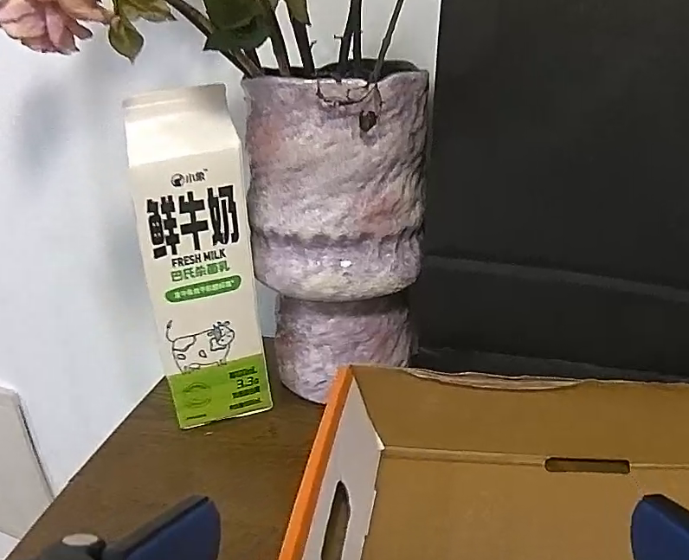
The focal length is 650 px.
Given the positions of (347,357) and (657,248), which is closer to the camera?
(657,248)

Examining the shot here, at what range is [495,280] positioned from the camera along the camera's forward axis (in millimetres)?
401

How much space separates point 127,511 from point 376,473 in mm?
163

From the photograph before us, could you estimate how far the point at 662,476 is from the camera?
380 millimetres

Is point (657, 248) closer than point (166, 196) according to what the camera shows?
Yes

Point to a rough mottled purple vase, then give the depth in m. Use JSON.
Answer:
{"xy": [334, 215], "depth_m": 0.402}

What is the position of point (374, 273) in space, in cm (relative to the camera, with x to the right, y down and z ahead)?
(1.9, -0.4, 41.9)

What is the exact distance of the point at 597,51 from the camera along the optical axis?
33.3cm

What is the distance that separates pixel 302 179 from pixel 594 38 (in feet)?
0.636

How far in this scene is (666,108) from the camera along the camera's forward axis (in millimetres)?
329

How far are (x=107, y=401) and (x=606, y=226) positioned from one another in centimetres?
59.9

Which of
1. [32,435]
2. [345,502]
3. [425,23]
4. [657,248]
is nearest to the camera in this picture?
[345,502]

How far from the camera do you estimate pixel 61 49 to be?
1.027 ft

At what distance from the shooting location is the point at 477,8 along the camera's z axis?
346 mm

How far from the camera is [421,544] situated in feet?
1.133

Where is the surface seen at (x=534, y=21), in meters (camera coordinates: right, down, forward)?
(0.104, -0.151, 0.339)

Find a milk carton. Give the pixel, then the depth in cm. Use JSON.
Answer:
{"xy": [196, 258], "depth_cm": 41.3}

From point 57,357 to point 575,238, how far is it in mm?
617

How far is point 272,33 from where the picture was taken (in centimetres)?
37.7
